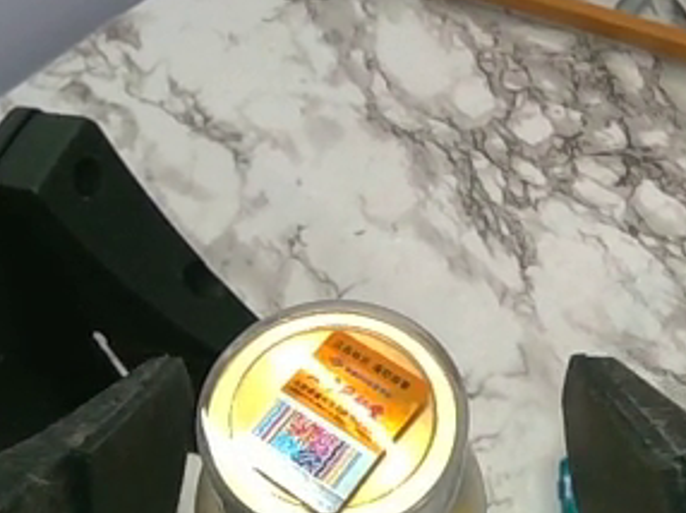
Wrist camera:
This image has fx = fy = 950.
(1) Depth order question: does point (149, 226) come after point (193, 92) going away from the camera? Yes or no?
Solution: No
(2) Of the two, point (169, 204) and point (351, 346), which is closest to the camera?
Solution: Point (351, 346)
(3) Does point (25, 92) or point (615, 204) sit farther from the camera?
Solution: Point (25, 92)
(4) At what distance from the camera does point (89, 75) appear?
Solution: About 65.0 cm
(5) For the log: distance between point (193, 92) and point (351, 346)?
Solution: About 49.9 cm
(6) How far does point (25, 92) sit from point (89, 75)?
Solution: About 4.7 cm
